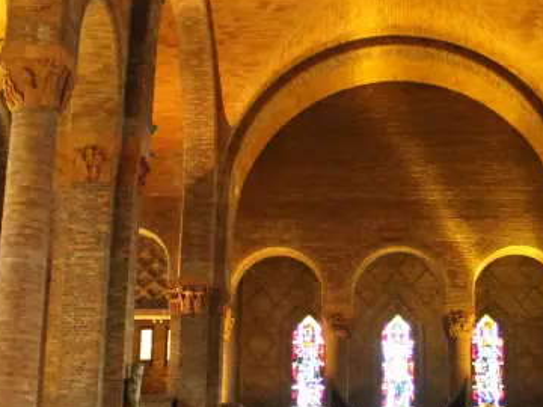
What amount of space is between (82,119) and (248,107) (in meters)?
9.47

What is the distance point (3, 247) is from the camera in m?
13.7

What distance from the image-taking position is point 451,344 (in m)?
28.1

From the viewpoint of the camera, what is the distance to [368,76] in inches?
1137

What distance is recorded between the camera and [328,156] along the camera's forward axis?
2930 cm

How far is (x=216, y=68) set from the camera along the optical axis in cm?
2451

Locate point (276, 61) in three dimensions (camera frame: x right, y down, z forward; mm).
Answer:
(134, -3159, 25520)

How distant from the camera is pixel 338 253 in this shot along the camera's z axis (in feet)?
94.2

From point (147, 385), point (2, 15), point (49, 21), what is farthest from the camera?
point (147, 385)

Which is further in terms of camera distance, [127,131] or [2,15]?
[2,15]

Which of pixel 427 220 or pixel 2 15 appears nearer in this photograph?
pixel 2 15

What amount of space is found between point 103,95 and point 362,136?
13.4 metres

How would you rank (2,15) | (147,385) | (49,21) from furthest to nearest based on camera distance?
1. (147,385)
2. (2,15)
3. (49,21)

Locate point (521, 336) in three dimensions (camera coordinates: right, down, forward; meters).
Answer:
(6.44, 3.45, 28.92)

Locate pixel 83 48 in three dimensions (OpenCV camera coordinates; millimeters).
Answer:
(-2656, -2200, 16713)

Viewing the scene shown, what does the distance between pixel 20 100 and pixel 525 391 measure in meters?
17.9

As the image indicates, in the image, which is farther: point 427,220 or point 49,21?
point 427,220

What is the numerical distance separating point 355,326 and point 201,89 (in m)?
8.39

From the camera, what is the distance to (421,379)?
28925 mm

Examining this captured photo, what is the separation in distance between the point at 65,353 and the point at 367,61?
14102mm

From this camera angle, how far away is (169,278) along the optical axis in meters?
24.7

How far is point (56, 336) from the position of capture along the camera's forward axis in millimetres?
16719

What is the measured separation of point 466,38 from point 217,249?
24.9ft
